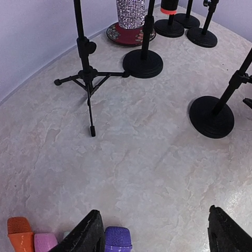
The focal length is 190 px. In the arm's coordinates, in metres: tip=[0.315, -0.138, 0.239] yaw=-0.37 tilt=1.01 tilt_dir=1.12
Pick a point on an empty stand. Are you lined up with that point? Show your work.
Empty stand: pixel (212, 116)
Where the gripper would land if lowered vertically: (141, 225)
Gap right in the image ≈ 0.158 m
Gap up in the image ≈ 0.222 m
Image right, in the arm's axes = (cos(yaw), sin(yaw)) = (cos(-0.37), sin(-0.37)) = (0.932, -0.362)
Image up, in the arm's axes = (-sin(yaw), cos(yaw)) = (0.362, 0.932)
Move = gap right × image right + gap up × image up = 0.158 × (0.932, -0.362) + 0.222 × (0.362, 0.932) = (0.228, 0.150) m
Target = tip + move = (0.315, -0.138) + (0.228, 0.150) = (0.543, 0.012) m
Distance to move = √(0.228² + 0.150²) = 0.273 m
Lined up (within 0.02 m)? 0.273 ≥ 0.02, so no
